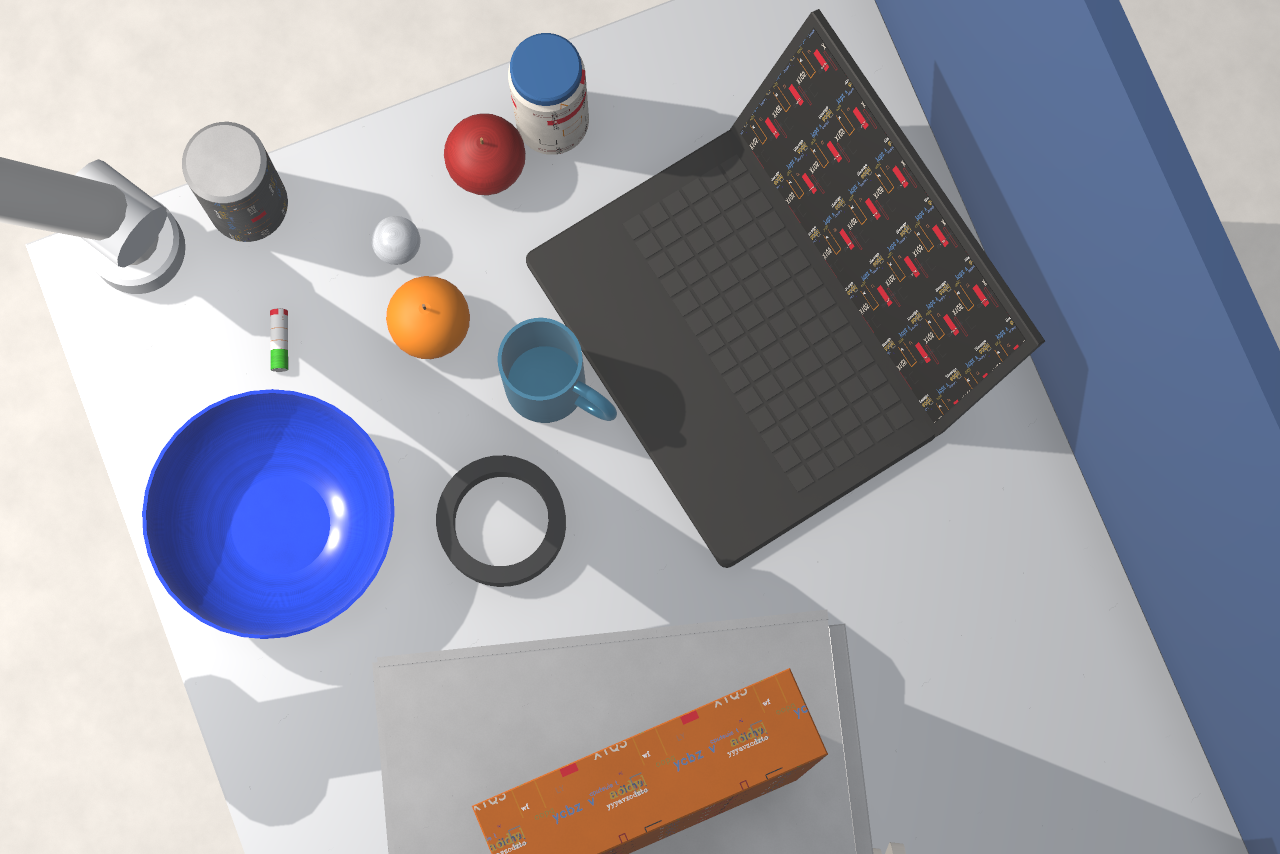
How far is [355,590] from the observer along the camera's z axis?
1909mm

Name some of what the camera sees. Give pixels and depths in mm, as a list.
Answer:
- box (661,777): 1294 mm
- bowl (268,514): 1959 mm

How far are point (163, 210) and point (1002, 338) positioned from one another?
2.147 ft

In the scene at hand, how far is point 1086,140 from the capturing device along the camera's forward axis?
1.608 metres

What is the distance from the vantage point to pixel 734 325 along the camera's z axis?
77.86 inches

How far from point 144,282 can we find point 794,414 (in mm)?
535

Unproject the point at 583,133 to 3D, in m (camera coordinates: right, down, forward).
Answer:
(-0.046, -0.241, 2.006)

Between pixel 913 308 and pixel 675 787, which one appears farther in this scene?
pixel 913 308

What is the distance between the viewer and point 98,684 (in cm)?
280.9

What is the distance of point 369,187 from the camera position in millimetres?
2015

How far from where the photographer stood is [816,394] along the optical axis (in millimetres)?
1967

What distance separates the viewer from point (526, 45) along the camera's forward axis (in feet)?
6.210

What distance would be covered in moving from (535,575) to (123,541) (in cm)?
103.6

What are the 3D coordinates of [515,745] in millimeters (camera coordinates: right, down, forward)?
(-81, 207, 1585)

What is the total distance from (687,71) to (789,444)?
1.079ft

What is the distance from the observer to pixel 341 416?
191.1 cm

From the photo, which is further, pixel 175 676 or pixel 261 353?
pixel 175 676

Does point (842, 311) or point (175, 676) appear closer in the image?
point (842, 311)
